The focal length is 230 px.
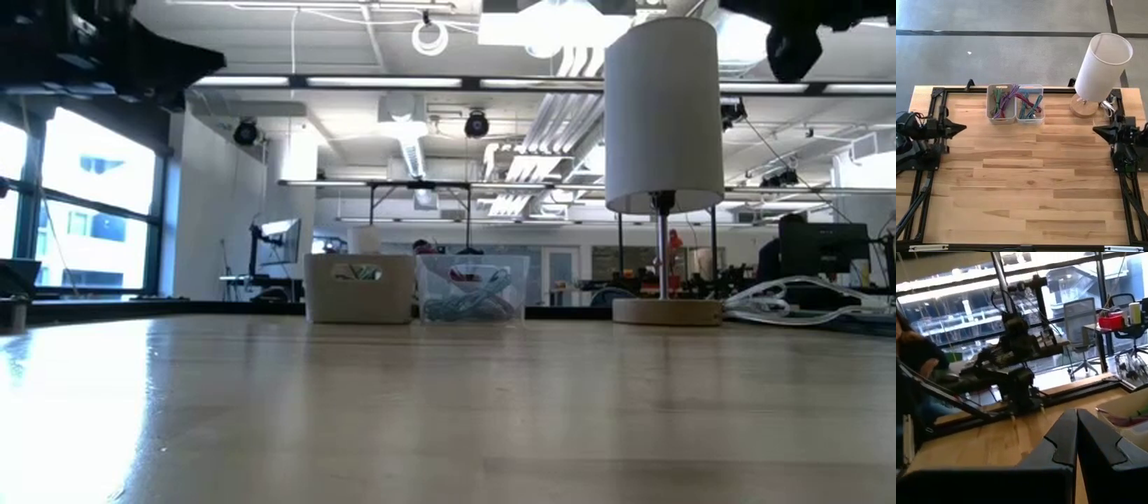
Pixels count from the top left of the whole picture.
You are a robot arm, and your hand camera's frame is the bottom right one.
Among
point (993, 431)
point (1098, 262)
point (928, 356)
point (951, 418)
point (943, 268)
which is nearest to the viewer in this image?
point (993, 431)

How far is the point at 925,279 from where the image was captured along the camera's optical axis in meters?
3.523

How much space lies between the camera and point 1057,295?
3.809 m

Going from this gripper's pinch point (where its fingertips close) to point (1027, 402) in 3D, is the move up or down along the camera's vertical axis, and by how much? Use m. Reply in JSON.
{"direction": "down", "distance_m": 0.068}

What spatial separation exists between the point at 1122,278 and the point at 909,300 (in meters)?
3.449

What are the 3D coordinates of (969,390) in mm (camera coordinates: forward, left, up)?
(1190, 256, -62)

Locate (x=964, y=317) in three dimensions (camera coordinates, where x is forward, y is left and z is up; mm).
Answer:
(3696, 881, 942)

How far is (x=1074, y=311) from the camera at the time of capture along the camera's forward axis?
11.162ft

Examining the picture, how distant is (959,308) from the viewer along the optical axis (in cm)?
366.3

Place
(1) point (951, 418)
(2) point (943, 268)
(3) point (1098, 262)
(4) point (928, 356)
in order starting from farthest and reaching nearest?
(3) point (1098, 262)
(2) point (943, 268)
(4) point (928, 356)
(1) point (951, 418)

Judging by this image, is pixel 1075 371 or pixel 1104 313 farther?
pixel 1075 371

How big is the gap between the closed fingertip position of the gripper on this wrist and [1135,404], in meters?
0.556

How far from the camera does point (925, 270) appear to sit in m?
3.377

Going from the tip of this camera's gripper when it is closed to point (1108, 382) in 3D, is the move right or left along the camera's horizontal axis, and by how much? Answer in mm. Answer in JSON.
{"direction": "right", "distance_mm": 319}

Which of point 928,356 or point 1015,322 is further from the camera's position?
point 928,356

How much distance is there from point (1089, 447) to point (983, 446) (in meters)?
0.655

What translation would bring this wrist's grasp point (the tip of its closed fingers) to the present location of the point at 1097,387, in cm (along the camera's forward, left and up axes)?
(73.6, -26.5, -1.8)

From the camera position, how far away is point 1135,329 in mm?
2424

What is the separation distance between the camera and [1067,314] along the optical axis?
3.419 meters

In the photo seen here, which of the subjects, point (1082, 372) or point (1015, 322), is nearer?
point (1015, 322)

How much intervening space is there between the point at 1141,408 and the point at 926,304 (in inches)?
145.90

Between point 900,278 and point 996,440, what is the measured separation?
11.406 feet

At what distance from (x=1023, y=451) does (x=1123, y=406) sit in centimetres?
29.3

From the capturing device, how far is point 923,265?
335.6 centimetres

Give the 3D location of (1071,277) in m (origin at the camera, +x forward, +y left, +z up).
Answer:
(3.737, -0.833, 1.698)

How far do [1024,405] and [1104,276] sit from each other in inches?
146.32

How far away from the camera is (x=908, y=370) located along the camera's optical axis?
774mm
